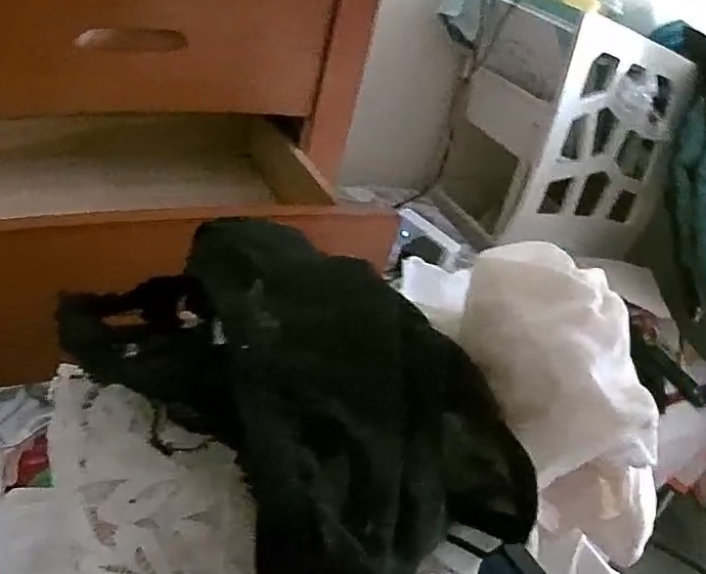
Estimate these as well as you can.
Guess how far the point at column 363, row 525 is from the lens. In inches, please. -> 5.5
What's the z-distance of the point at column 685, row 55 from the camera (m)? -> 1.038
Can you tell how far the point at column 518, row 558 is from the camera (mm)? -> 98
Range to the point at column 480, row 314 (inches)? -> 8.1
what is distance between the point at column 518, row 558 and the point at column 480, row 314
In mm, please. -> 114
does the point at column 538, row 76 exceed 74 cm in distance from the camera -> Yes.
